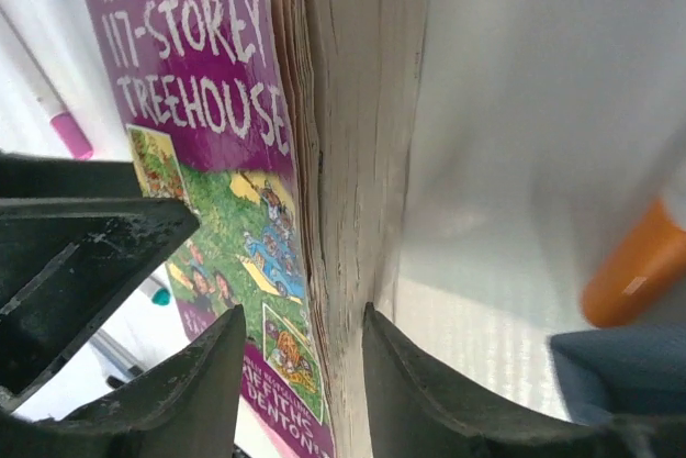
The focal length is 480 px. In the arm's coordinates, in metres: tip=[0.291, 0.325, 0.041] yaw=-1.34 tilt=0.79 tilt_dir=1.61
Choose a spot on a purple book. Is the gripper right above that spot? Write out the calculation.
Purple book: at (186, 48)
Where the gripper would land: (305, 315)
Gap right in the picture ≈ -0.056 m
Gap up in the picture ≈ 0.066 m
Picture right, in the arm's axes = (cos(yaw), sin(yaw)) = (cos(-1.34), sin(-1.34)) = (0.229, -0.973)
Picture up, in the arm's axes = (-sin(yaw), cos(yaw)) = (0.973, 0.229)
Move = gap right × picture right + gap up × picture up = -0.056 × (0.229, -0.973) + 0.066 × (0.973, 0.229) = (0.051, 0.070) m
Goal = tip + move = (0.291, 0.325) + (0.051, 0.070) = (0.342, 0.395) m
Distance to move = √(0.051² + 0.070²) = 0.087 m
Lined up (within 0.02 m)? 0.087 ≥ 0.02, so no
